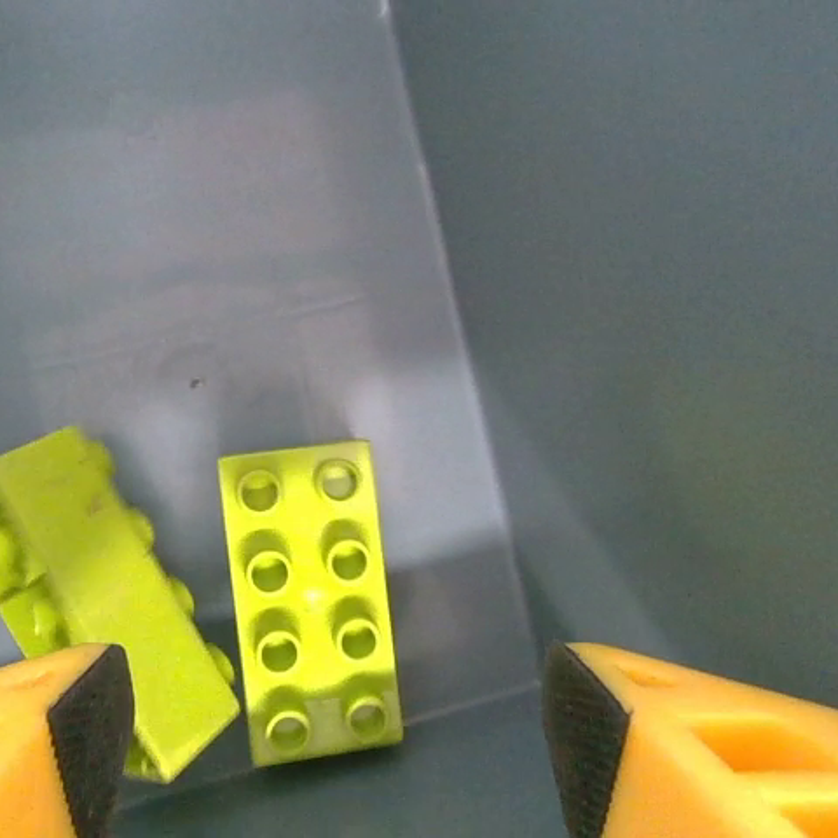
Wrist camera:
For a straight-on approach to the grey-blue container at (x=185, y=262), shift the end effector 3cm left and 4cm up.
